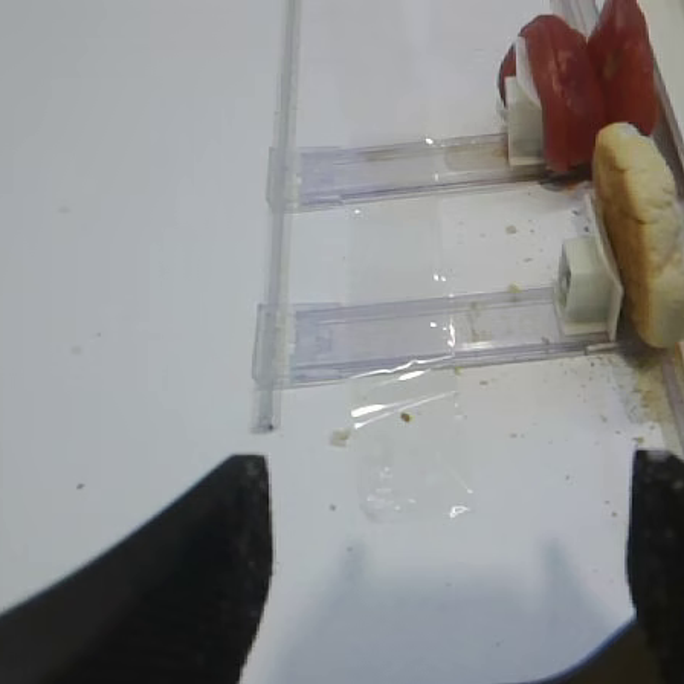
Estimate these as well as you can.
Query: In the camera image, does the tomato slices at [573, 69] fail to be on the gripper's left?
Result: Yes.
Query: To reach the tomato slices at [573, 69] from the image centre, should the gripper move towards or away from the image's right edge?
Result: Towards.
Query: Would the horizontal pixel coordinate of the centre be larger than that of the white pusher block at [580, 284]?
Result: No.
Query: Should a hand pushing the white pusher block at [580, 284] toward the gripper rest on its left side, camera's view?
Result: No.
